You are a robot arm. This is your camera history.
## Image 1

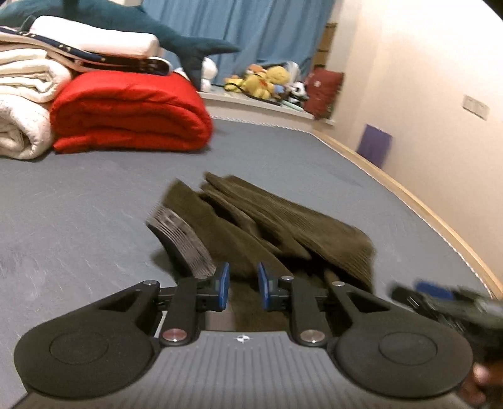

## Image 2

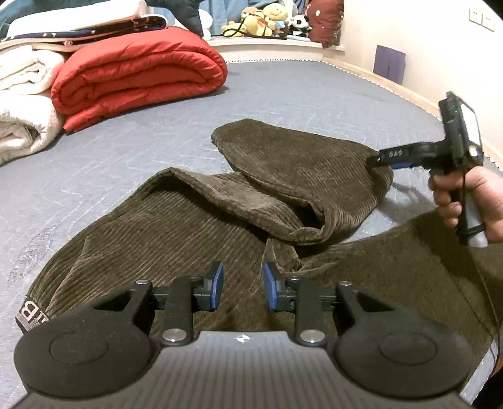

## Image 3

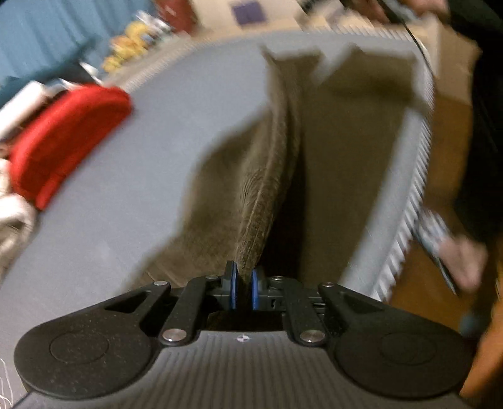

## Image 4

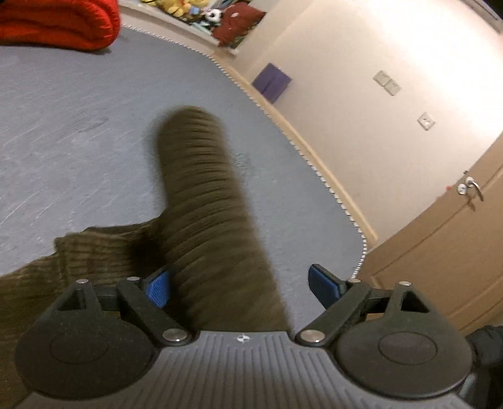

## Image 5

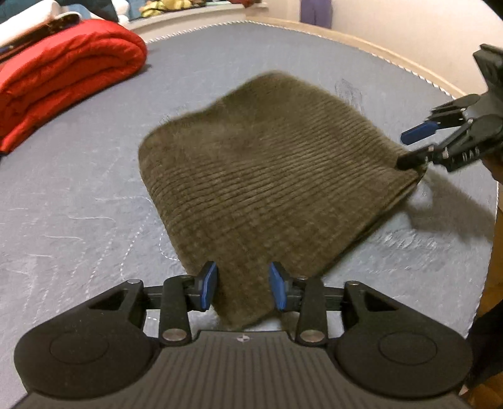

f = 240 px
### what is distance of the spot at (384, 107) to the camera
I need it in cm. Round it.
Maybe 43 centimetres.

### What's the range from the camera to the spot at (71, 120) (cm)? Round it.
46 centimetres or so.

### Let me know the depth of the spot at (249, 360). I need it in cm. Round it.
Estimated at 5 centimetres.

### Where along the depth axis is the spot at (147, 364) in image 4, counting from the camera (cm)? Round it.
It's roughly 5 centimetres from the lens.

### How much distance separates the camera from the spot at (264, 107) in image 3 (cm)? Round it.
About 52 centimetres from the camera.

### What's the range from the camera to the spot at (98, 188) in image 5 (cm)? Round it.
Approximately 30 centimetres.

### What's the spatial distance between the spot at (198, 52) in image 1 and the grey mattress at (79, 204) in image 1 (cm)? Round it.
~69 centimetres

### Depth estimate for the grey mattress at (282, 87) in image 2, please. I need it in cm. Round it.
Estimated at 78 centimetres.

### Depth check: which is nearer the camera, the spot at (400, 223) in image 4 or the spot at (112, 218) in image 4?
That's the spot at (112, 218) in image 4.

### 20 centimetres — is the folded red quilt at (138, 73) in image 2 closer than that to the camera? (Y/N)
N

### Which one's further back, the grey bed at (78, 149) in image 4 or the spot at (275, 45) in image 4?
Looks like the spot at (275, 45) in image 4.

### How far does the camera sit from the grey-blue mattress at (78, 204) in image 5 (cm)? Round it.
That's 28 centimetres.

